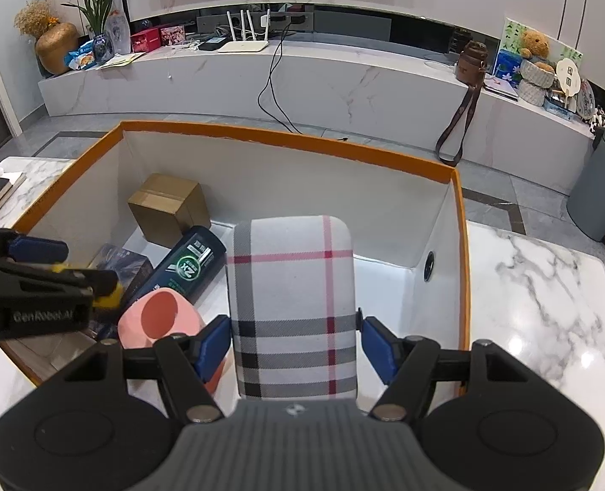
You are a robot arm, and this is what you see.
The surface at (x=378, y=260) or the surface at (x=288, y=114): which one is nearer the camera?
Should be the surface at (x=378, y=260).

depth of the surface at (x=328, y=128)
That's 120.2 centimeters.

From this vantage point, how far off is the surface at (x=256, y=469)?
About 4.1 centimeters from the camera.

Does the camera see the surface at (x=164, y=269) from a shorter distance than the surface at (x=361, y=121)?
yes

Depth to the surface at (x=133, y=366), please.
Looks like 7.8 centimeters.

How far is the surface at (x=256, y=469) from the surface at (x=361, y=121)?
Just about 123.2 centimeters.

